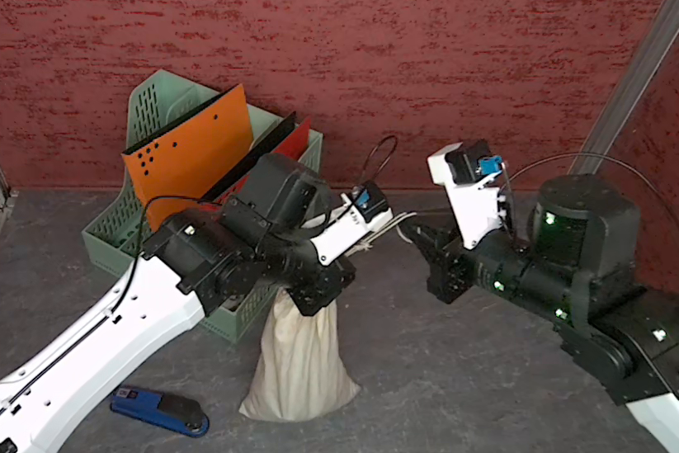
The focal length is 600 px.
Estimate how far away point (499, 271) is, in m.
0.531
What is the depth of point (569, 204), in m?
0.450
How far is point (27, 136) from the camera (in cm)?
116.8
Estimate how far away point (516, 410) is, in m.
0.946
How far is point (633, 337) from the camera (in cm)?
42.8
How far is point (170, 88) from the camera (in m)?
1.047
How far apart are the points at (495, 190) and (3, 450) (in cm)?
44.6
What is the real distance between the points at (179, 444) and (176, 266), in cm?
50.2
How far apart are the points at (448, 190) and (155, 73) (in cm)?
65.7
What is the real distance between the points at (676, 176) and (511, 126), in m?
0.289
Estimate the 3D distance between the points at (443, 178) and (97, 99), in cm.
75.3
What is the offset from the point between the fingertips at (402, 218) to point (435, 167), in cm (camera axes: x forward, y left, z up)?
-9.5, -0.7, 4.2
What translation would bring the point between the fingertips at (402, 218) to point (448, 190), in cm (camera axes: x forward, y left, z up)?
-10.3, -1.7, 2.0
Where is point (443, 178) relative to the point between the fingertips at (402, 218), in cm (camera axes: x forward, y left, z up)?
-10.6, -1.1, 3.0
